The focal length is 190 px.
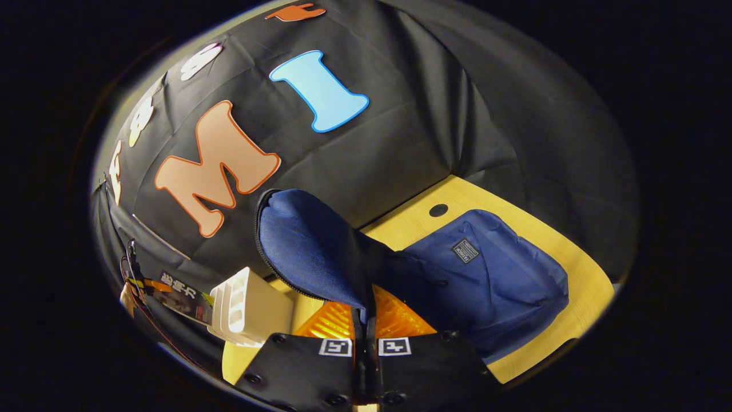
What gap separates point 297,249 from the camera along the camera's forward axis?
0.10 m

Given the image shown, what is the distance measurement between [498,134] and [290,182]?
0.65 m

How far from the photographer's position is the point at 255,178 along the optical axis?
0.41 metres

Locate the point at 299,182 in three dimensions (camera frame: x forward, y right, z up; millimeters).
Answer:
(457, -177, 85)

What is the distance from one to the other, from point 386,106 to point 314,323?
51.3 centimetres

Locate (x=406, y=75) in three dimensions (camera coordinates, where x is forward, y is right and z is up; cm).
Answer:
(37.1, 11.6, 43.4)

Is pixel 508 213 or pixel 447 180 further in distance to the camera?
pixel 447 180

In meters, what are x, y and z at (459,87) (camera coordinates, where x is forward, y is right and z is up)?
(0.380, 0.288, 0.429)

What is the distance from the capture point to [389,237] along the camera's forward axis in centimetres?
49.7

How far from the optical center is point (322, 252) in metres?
0.10

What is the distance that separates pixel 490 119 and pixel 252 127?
0.69m

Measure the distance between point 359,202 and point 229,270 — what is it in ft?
1.92

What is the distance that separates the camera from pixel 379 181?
504 mm

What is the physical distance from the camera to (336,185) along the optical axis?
484 mm

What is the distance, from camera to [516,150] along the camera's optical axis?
1.339ft

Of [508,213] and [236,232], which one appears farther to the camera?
[236,232]

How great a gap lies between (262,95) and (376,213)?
52.2 centimetres

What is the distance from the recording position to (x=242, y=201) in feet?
1.40

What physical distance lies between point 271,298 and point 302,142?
49.6cm

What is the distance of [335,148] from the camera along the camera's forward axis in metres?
0.44
